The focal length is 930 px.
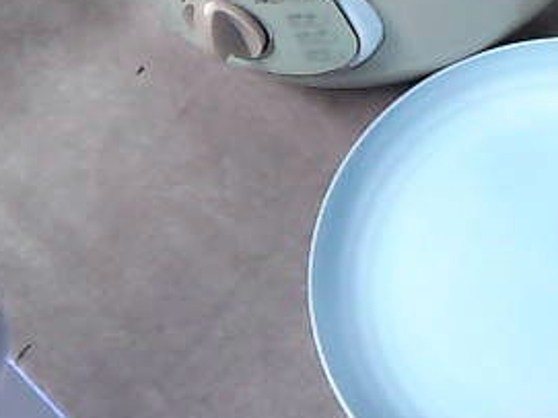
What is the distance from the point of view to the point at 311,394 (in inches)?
15.69

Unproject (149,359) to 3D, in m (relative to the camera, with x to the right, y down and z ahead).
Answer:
(-0.059, 0.068, 0.436)

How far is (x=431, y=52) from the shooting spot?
0.396 meters

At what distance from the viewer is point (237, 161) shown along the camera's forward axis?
1.515ft

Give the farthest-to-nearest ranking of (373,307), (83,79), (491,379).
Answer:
1. (83,79)
2. (373,307)
3. (491,379)

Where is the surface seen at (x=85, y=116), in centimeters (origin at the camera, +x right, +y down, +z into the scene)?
(-10.5, -5.1, 51.0)

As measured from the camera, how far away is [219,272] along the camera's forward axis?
17.35 inches

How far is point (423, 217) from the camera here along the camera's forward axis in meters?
0.408

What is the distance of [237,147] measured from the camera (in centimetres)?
46.5

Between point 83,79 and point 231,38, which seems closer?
point 231,38

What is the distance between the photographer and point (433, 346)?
1.256ft

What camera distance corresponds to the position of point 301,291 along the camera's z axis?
1.381 ft

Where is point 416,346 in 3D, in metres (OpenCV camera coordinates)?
(0.057, 0.057, 0.385)

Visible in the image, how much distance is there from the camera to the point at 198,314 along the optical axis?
1.432 feet

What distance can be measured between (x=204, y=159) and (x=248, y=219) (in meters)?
0.044

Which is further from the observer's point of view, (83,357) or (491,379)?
(83,357)

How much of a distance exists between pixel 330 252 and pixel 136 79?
0.170m

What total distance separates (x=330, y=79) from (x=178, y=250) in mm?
113

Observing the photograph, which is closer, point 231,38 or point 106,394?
point 231,38

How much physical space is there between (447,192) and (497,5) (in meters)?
0.085

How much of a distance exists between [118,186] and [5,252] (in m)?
0.068

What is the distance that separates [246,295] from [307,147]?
0.078 meters

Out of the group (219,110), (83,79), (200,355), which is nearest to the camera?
(200,355)
